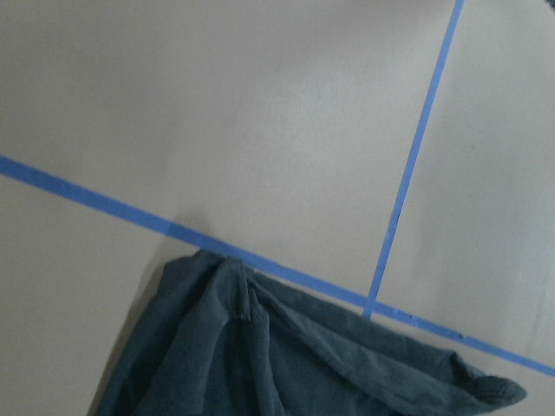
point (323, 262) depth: 33.4 cm
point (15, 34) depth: 23.2 cm
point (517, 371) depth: 45.6 cm
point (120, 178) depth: 26.1 cm
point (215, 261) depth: 27.3 cm
